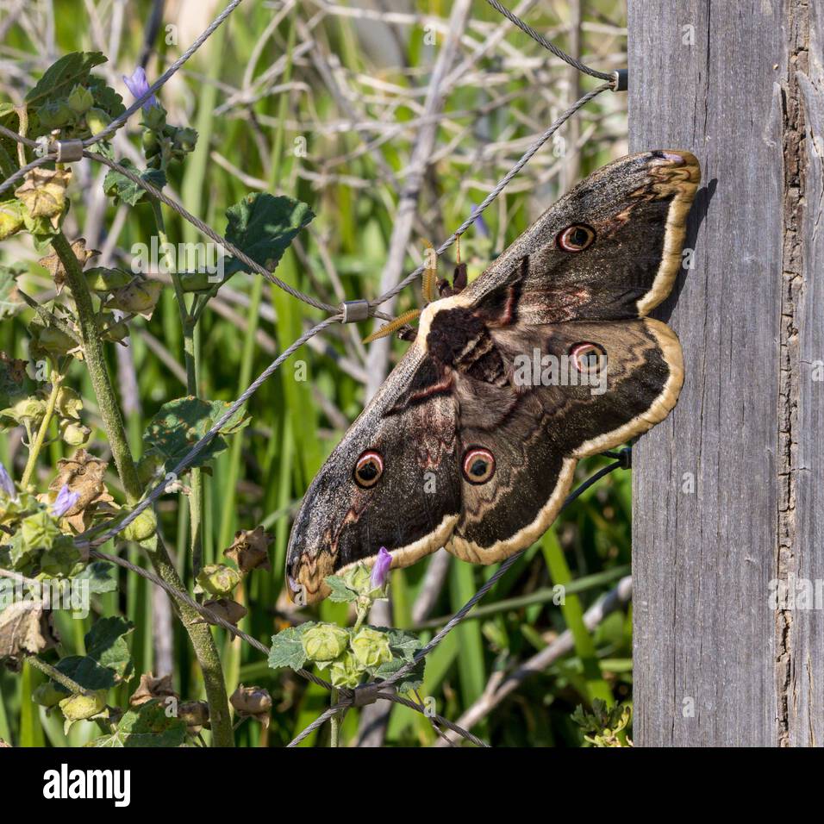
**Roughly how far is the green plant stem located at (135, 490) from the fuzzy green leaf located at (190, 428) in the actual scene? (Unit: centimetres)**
1.9cm

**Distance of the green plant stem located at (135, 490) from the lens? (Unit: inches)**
14.1in

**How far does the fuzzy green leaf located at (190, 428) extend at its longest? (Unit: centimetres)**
2.5cm

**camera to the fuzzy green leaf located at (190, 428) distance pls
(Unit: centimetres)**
36.1cm

